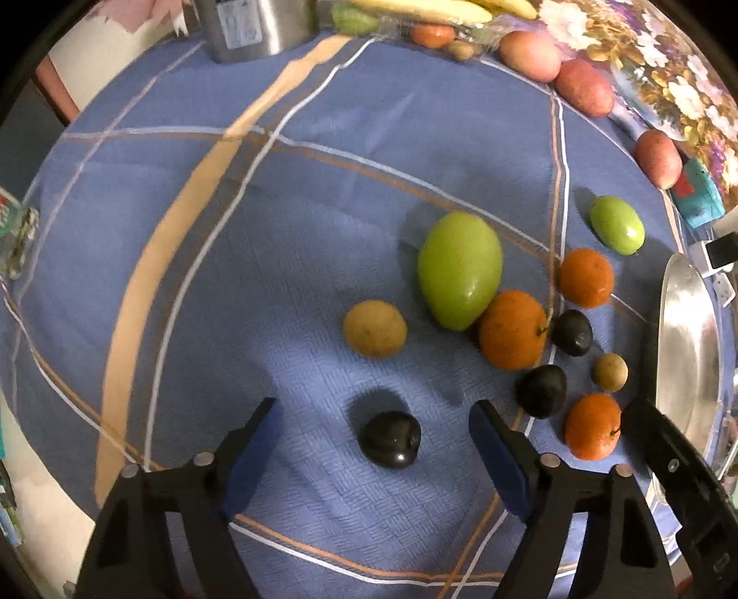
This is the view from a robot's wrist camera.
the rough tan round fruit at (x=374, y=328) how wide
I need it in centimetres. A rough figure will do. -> 3 cm
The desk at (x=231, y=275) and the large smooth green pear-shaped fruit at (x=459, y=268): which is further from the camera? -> the desk
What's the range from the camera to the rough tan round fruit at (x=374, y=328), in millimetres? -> 110 mm
